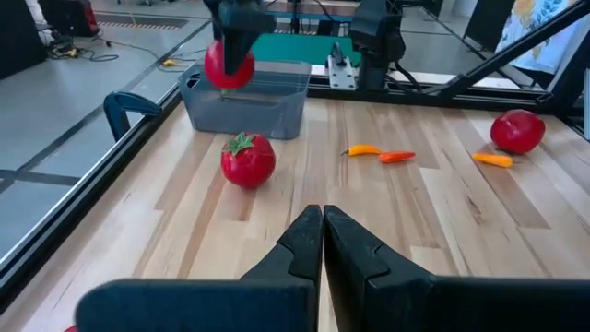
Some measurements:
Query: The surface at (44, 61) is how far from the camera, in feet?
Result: 10.0 ft.
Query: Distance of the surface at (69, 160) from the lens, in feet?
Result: 5.9 ft.
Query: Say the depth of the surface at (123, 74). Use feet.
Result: 9.4 ft.
